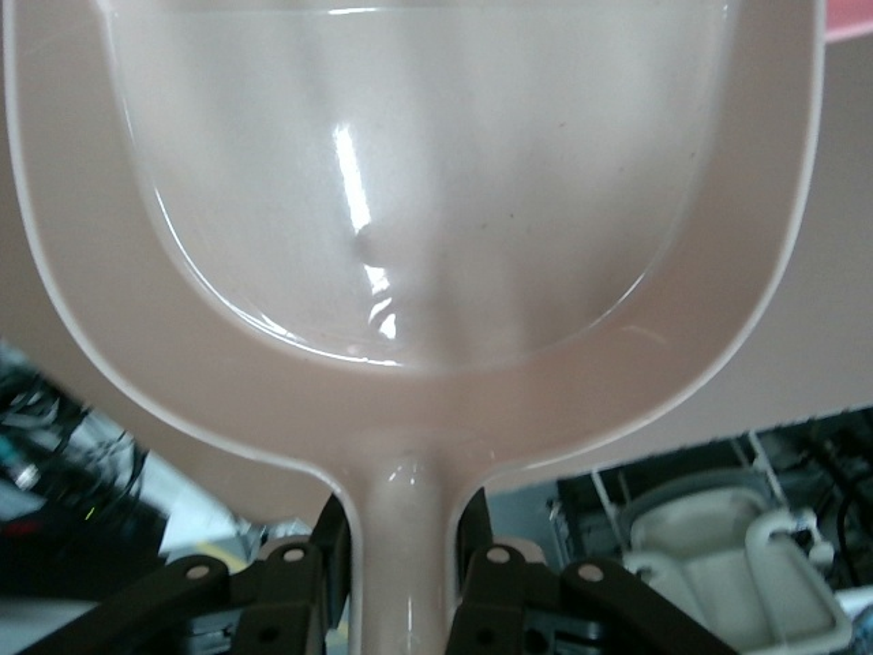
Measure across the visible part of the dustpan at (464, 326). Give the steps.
Real size ≈ 20.3 cm
Opposite edges: (65, 325), (751, 327)
Size in the image = sqrt((751 - 65)^2 + (327 - 325)^2) = 686 px
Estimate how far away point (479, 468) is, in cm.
15.7
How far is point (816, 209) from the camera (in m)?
0.413
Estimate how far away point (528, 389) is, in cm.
19.5
